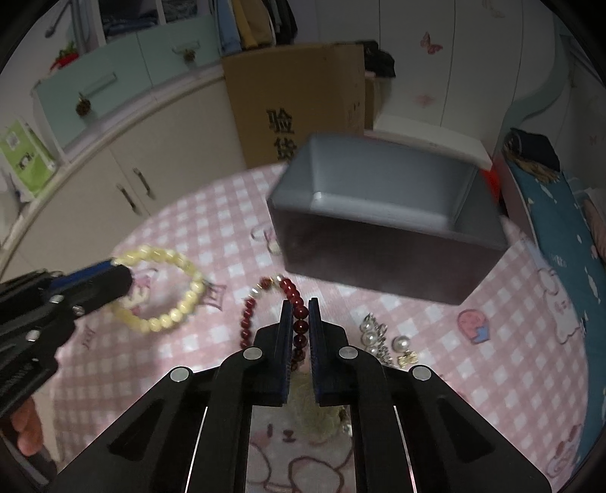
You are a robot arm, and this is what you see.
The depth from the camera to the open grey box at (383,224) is 11 cm.
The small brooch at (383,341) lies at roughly 14 cm from the camera.
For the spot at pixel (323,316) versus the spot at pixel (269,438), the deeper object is the spot at pixel (323,316).
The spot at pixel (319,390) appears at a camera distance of 7 cm.
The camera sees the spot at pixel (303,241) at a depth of 14 cm.
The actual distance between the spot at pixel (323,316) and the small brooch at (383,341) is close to 4 cm.
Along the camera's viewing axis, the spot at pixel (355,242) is 13 cm out.
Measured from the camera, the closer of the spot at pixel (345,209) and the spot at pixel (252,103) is the spot at pixel (345,209).
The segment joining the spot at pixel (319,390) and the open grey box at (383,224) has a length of 8 cm.
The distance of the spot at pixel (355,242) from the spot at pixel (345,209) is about 9 cm.
